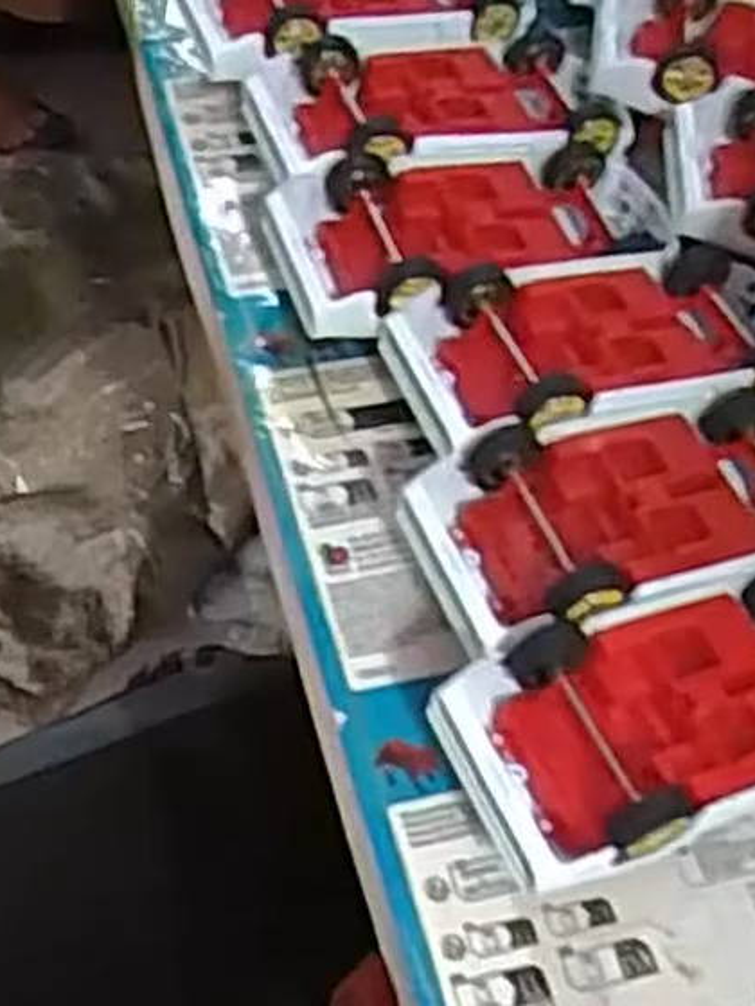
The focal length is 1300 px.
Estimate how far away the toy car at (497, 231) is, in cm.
41.3
